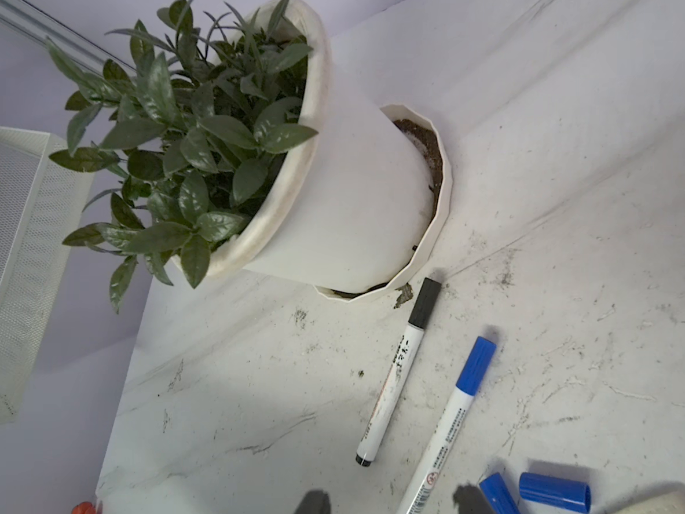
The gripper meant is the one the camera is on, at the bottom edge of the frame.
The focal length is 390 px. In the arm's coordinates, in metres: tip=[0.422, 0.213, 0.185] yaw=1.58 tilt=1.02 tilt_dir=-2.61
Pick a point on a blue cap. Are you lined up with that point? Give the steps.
Blue cap: at (566, 494)
Spot straight below the gripper: (569, 472)
Offset right in the picture ≈ 0.000 m
Offset up in the picture ≈ -0.009 m
Picture right, in the arm's axes = (cos(yaw), sin(yaw)) = (cos(1.58), sin(1.58)) = (-0.009, 1.000)
Picture up, in the arm's axes = (-sin(yaw), cos(yaw)) = (-1.000, -0.009)
Move = offset right × picture right + offset up × picture up = 0.000 × (-0.009, 1.000) + (-0.009) × (-1.000, -0.009) = (0.009, 0.000) m
New position = tip + move = (0.422, 0.213) + (0.009, 0.000) = (0.431, 0.213) m
Distance to move = √(0.009² + 0.000²) = 0.009 m
Lined up (within 0.02 m)? 0.009 < 0.02, so yes
